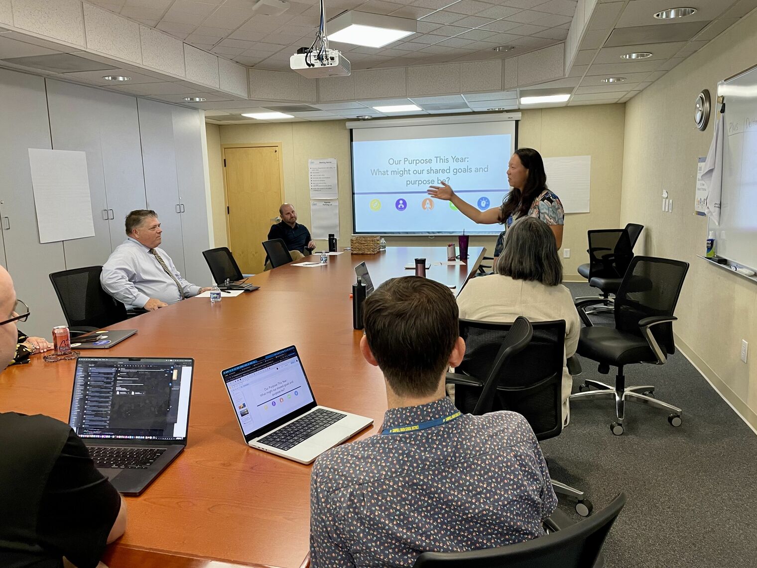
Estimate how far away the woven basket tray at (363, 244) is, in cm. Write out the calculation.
Edge pixels: (350, 244), (380, 244)
Real size ≈ 31.5 cm
Size in pixels = 380 - 350 = 30 px
Focal length ≈ 540 px
Distance = focal length · real size / size in pixels = 540 · 31.5 / 30 = 567.0 cm
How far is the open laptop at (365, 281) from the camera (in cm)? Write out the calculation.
Edge pixels: (358, 263), (370, 294)
Real size ≈ 18.0 cm
Size in pixels = √((370 - 358)² + (294 - 263)²) = 33 px
Distance = focal length · real size / size in pixels = 540 · 18.0 / 33 = 294.5 cm
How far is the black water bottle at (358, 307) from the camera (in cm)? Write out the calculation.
Edge pixels: (359, 278), (359, 330)
Real size ≈ 25.2 cm
Size in pixels = 330 - 278 = 52 px
Distance = focal length · real size / size in pixels = 540 · 25.2 / 52 = 261.7 cm
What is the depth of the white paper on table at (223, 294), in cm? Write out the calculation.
Edge pixels: (196, 295), (241, 294)
Real size ≈ 30.0 cm
Size in pixels = √((241 - 196)² + (295 - 294)²) = 45 px
Distance = focal length · real size / size in pixels = 540 · 30.0 / 45 = 360.0 cm
